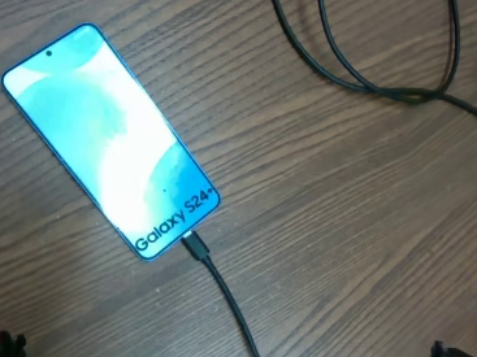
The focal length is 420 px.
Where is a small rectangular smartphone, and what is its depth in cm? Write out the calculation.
Pixel: (73, 88)
Edges: (44, 48), (182, 233)
Size in the image = sqrt((182 - 44)^2 + (233 - 48)^2) = 231 px
Actual size ≈ 15.5 cm
Depth = focal length * actual size / size in the image = 420 * 15.5 / 231 = 28.2 cm
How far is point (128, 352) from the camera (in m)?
0.31
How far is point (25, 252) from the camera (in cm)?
28.4
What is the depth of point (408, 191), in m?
0.39
